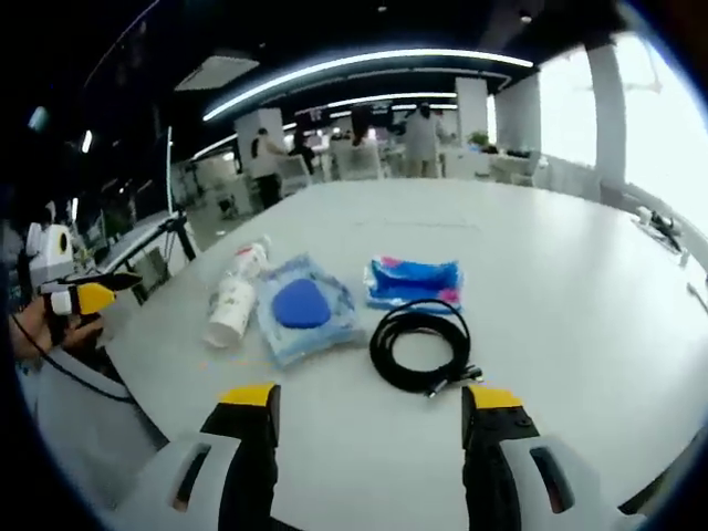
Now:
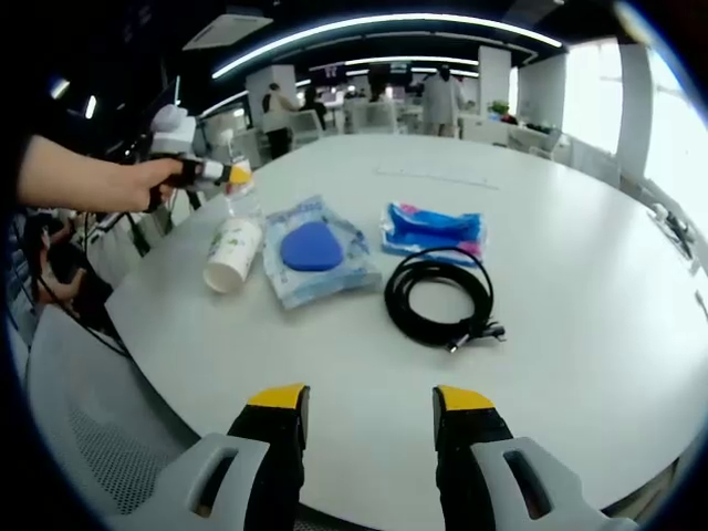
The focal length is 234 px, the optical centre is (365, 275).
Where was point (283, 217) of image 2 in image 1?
[274, 274]
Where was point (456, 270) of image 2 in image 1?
[435, 319]
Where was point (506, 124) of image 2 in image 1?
[486, 154]
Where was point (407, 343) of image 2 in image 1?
[391, 391]
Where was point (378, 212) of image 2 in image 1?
[362, 269]
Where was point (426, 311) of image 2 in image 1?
[408, 361]
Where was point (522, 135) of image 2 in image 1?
[503, 163]
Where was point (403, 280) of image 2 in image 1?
[386, 333]
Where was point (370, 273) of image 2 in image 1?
[355, 329]
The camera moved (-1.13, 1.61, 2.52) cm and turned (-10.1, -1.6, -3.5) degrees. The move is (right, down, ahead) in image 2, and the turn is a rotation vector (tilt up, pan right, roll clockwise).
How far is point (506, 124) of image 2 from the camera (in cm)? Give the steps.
Same point in image 1: (486, 154)
Lens distortion: too large to triangulate
Estimated depth ≈ 219.4 cm
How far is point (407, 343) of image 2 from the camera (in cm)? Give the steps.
Same point in image 1: (391, 391)
Lens distortion: too large to triangulate
Estimated depth ≈ 19.4 cm
